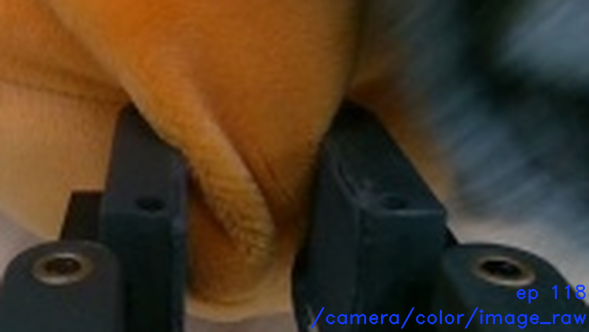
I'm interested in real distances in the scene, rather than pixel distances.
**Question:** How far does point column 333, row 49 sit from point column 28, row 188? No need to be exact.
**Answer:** approx. 0.05 m

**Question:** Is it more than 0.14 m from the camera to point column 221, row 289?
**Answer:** nope

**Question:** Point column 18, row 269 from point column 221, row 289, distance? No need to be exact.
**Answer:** approx. 0.03 m

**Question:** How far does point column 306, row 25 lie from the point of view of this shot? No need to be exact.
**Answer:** approx. 0.09 m

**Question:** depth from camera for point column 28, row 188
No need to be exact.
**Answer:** approx. 0.11 m

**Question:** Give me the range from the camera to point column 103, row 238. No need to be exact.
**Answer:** approx. 0.08 m

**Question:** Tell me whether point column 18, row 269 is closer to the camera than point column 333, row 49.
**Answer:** yep

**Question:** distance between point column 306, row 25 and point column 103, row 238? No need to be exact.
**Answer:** approx. 0.03 m

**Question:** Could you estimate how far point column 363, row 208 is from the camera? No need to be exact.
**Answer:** approx. 0.08 m

